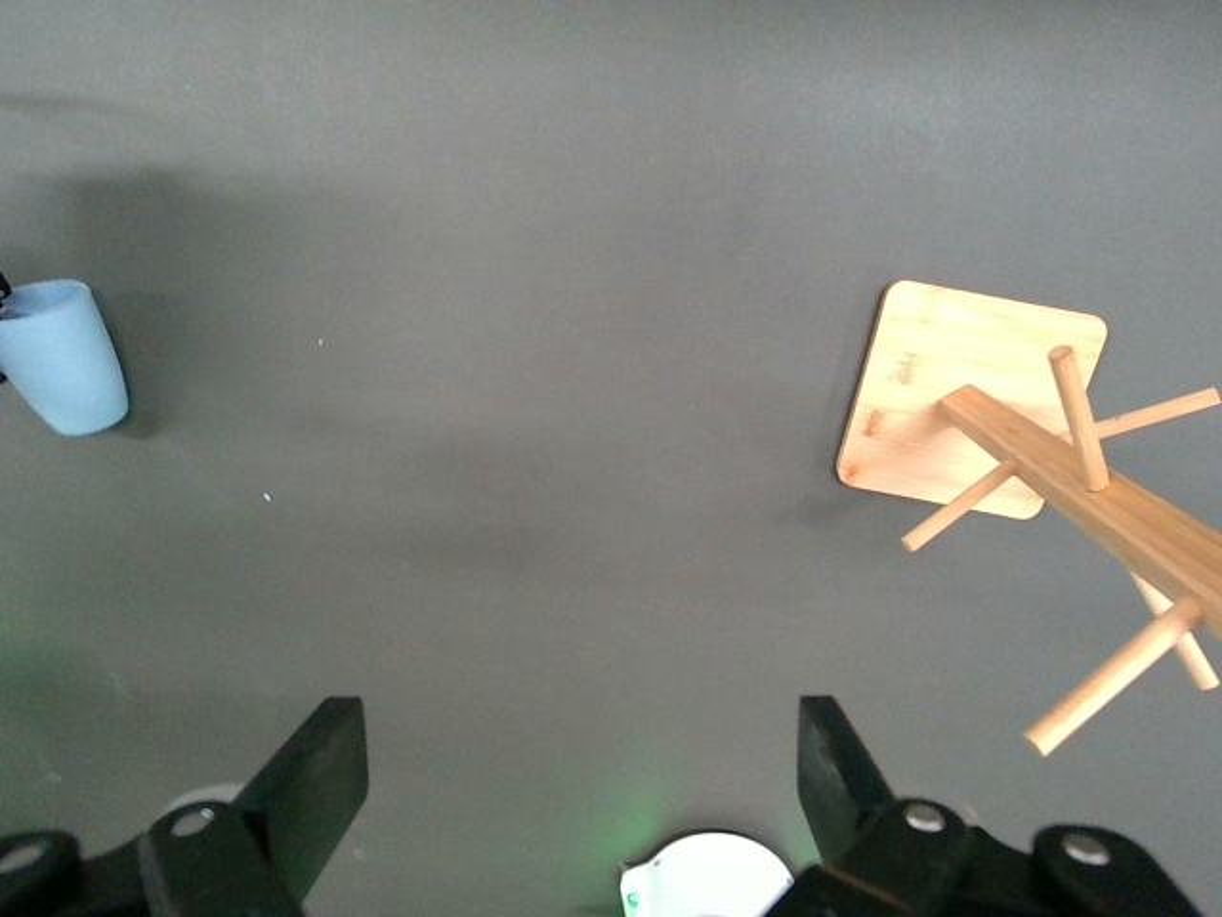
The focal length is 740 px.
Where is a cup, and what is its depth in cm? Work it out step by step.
Position in the image: (60, 358)
Edges: (32, 284), (82, 434)
Span in pixels = √((82 − 32)² + (434 − 284)²) = 158 px
Real span ≈ 12.5 cm
Depth = focal length × real span ÷ span in pixels = 740 × 12.5 ÷ 158 = 58.5 cm
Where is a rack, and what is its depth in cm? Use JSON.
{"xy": [1041, 442], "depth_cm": 41.4}
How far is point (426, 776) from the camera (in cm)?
71.5
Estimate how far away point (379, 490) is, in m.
0.630
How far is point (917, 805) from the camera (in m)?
0.109
